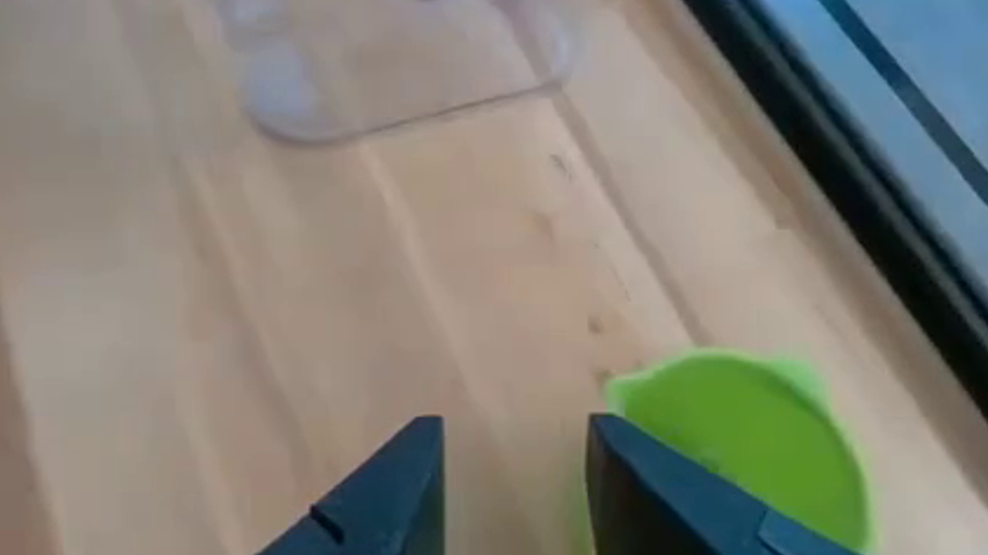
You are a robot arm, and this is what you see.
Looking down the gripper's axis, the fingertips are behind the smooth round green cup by 109 mm.
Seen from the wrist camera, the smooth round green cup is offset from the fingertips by 73 mm right.
